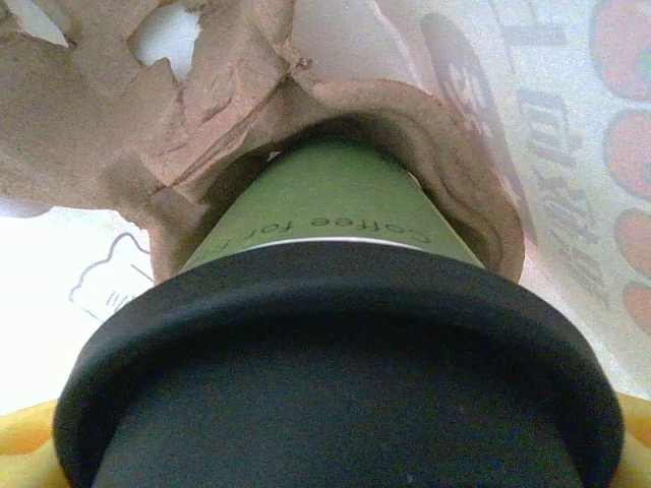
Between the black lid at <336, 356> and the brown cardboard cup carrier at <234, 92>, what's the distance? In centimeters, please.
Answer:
11 centimeters
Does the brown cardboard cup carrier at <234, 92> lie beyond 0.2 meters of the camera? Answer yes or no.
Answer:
No
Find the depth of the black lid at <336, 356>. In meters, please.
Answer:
0.05 meters
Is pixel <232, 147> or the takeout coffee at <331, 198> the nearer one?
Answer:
The takeout coffee at <331, 198>
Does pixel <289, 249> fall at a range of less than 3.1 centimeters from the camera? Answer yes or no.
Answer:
No
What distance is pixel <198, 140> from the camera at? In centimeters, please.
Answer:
13 centimeters
